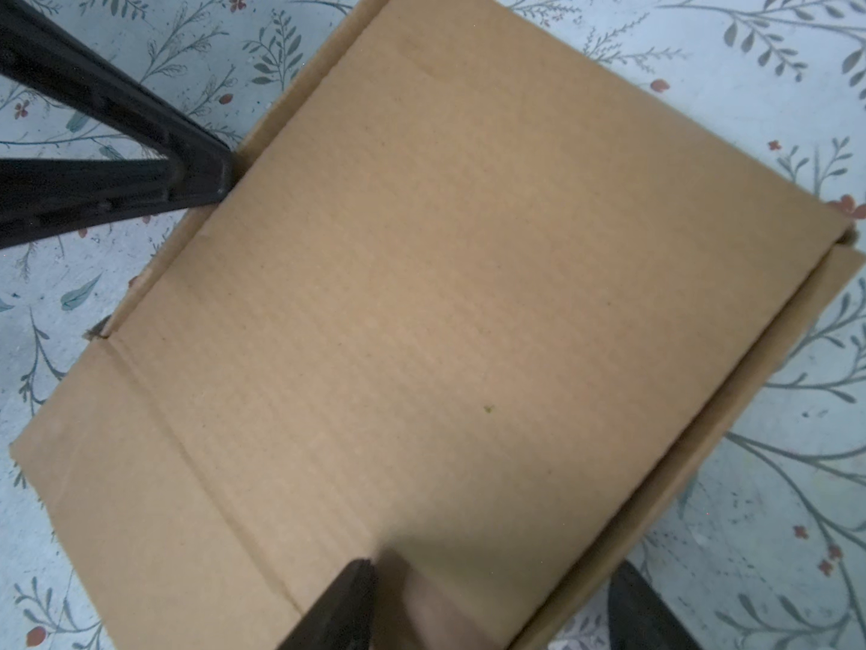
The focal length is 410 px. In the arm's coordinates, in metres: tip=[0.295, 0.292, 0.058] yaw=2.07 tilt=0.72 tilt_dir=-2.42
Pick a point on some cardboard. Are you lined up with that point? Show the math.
Cardboard: pixel (430, 362)
Going straight down, the gripper lands at: (486, 582)
Gap right in the image ≈ -0.013 m
Gap up in the image ≈ 0.048 m
Image right, in the arm's axes = (cos(yaw), sin(yaw)) = (cos(2.07), sin(2.07)) = (-0.479, 0.878)
Image up, in the arm's axes = (-sin(yaw), cos(yaw)) = (-0.878, -0.479)
Move = gap right × image right + gap up × image up = -0.013 × (-0.479, 0.878) + 0.048 × (-0.878, -0.479) = (-0.036, -0.034) m
New position = tip + move = (0.295, 0.292) + (-0.036, -0.034) = (0.259, 0.258) m
Distance to move = √((-0.036)² + (-0.034)²) = 0.050 m
Lined up (within 0.02 m)? 0.050 ≥ 0.02, so no
